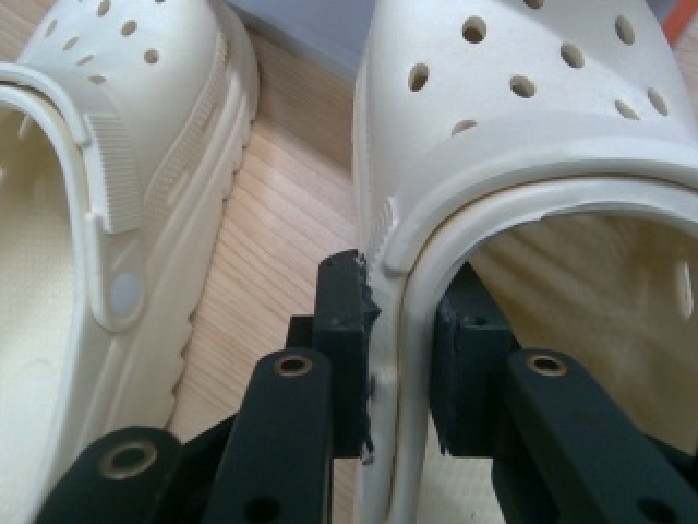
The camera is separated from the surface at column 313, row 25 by 10 in.
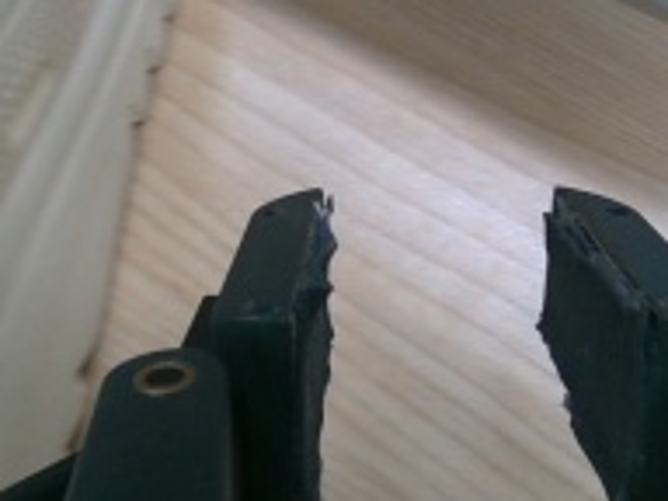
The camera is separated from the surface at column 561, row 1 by 7 in.
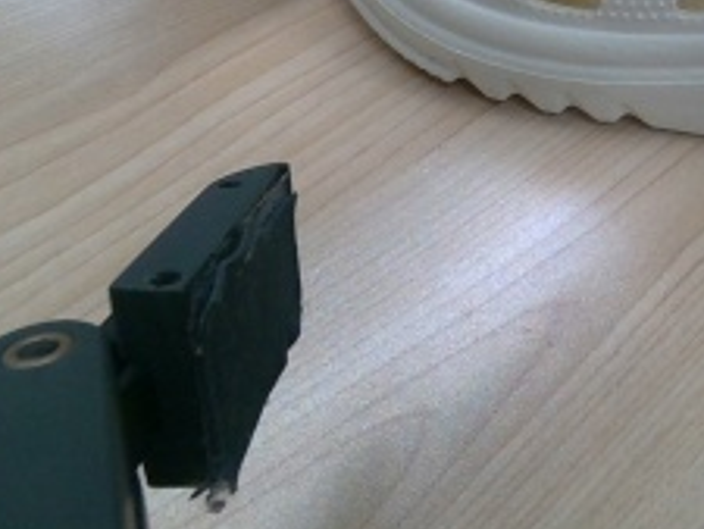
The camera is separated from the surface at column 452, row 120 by 7 in.
